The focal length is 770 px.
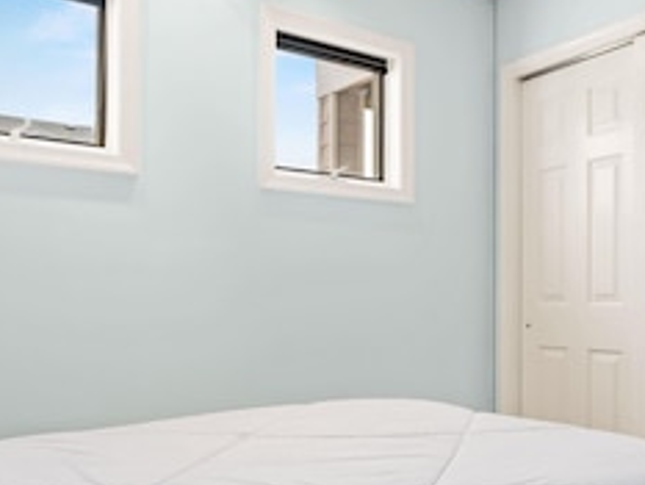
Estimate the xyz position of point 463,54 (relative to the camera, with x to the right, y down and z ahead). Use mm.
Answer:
(659, -836, 3528)

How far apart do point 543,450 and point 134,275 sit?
1.80 meters

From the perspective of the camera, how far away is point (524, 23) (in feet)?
11.3

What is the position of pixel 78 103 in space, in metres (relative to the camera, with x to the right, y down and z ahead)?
(-0.77, -0.44, 2.94)

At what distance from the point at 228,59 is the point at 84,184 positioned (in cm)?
68

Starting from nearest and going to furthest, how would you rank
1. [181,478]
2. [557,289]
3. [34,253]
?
1. [181,478]
2. [34,253]
3. [557,289]

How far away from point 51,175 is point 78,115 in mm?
317

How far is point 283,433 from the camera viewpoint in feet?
5.28

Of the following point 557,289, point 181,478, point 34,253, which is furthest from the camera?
point 557,289

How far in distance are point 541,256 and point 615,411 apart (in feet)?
2.58

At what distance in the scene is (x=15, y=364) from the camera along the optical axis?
8.53ft

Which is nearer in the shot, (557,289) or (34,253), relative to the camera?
(34,253)

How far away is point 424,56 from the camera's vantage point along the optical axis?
11.2 ft

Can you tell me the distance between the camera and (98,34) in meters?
2.96

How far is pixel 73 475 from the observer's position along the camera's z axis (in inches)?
52.1

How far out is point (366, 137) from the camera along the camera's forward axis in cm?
345

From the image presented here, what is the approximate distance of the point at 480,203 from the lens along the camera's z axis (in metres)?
3.49

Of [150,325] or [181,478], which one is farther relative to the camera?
[150,325]

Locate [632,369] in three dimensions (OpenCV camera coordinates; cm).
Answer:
(121, 49, 280)

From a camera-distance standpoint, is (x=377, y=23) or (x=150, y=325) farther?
(x=377, y=23)

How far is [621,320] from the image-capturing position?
9.41 feet

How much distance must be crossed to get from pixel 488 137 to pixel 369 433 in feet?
7.51

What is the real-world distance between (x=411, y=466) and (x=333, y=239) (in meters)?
1.95
